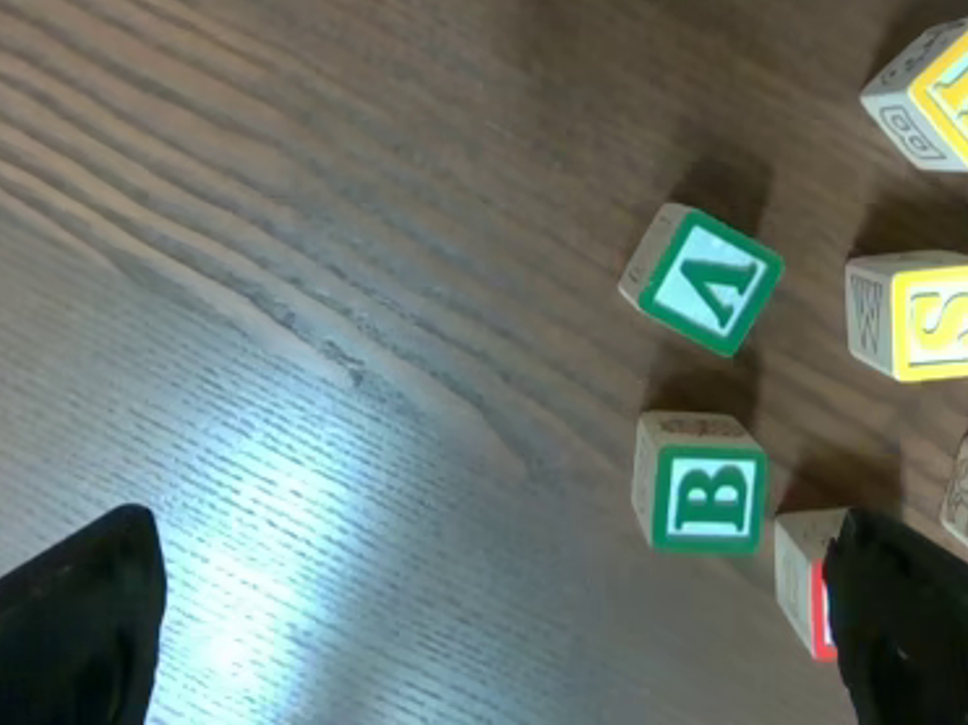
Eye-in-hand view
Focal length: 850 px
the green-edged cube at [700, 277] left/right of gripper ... right
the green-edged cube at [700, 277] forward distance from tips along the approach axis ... 13 centimetres
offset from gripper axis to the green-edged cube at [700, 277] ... 6 centimetres right, 3 centimetres down
